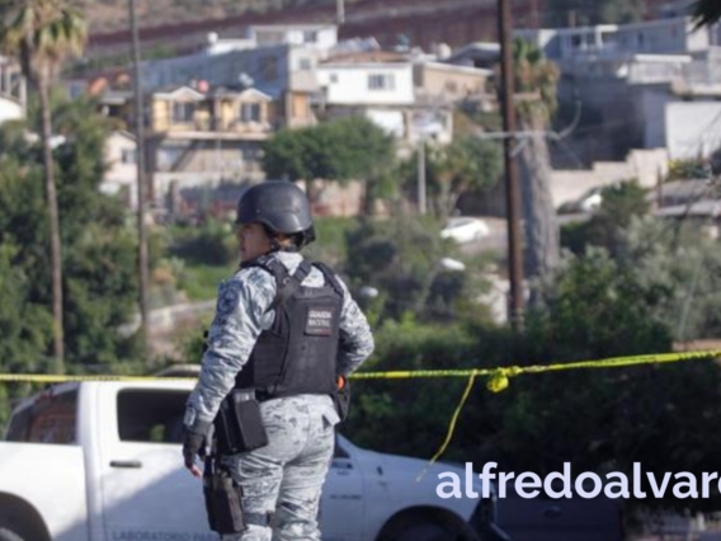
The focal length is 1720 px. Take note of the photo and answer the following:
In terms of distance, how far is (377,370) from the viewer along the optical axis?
20557 mm

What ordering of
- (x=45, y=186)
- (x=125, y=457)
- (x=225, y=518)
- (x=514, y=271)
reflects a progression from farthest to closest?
(x=45, y=186) > (x=514, y=271) > (x=125, y=457) > (x=225, y=518)

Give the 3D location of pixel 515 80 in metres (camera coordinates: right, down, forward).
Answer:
(4.32, -5.28, 48.14)

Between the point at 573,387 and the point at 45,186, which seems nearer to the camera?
the point at 573,387

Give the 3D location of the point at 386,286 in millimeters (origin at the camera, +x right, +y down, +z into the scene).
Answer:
(915, 561, 60951)

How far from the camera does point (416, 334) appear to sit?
22275 millimetres

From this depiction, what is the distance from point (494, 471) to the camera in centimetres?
1661

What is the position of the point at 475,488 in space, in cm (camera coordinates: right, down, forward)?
(83, 157, 1245)

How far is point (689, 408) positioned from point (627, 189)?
170 feet

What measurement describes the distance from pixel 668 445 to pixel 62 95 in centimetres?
6144

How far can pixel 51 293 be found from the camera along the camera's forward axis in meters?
45.8

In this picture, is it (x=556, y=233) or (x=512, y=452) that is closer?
(x=512, y=452)

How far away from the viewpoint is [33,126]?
7737 cm

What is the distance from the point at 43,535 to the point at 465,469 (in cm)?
338

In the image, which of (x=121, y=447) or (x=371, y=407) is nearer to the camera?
(x=121, y=447)

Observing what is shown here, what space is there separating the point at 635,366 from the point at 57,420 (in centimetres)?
821

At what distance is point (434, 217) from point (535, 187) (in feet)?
68.3

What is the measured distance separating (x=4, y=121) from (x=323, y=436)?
7363 centimetres

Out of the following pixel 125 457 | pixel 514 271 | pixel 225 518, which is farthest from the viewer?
pixel 514 271

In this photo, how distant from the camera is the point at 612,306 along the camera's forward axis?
1975 centimetres

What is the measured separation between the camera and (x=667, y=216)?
197 ft

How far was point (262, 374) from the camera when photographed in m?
6.81

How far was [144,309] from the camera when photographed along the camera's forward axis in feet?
150
